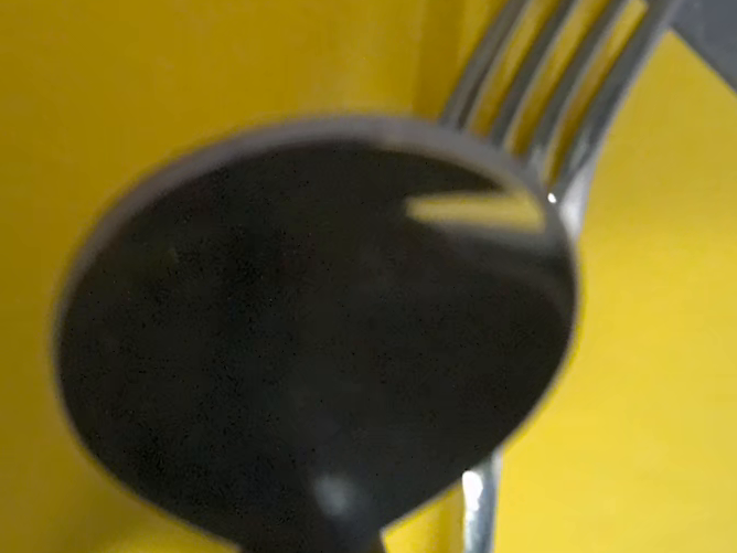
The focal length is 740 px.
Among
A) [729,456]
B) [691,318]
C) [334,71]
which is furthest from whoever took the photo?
[729,456]

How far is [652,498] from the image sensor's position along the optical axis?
5.35 inches

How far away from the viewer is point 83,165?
0.216 ft

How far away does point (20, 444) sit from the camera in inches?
3.20

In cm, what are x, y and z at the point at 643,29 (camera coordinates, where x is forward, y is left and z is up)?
(8.0, -2.9, 2.5)

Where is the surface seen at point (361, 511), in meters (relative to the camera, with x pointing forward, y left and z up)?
(0.091, 0.001, -0.024)

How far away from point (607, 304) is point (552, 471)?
0.096 feet

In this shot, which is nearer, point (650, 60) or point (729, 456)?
point (650, 60)

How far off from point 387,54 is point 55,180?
33mm

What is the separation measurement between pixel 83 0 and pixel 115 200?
0.02 meters

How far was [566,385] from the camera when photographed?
11.0 cm

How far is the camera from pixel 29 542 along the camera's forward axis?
0.09m

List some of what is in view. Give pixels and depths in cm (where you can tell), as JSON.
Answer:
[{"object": "spoon", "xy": [311, 317]}, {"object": "four-tined fork", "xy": [590, 8], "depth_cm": 7.6}, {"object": "yellow paper napkin", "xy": [79, 41], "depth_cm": 5.9}]

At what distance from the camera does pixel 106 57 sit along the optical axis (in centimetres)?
6.1

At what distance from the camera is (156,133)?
6.7 cm

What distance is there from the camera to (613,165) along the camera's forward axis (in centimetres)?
9.1

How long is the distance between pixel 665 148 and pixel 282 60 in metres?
0.05
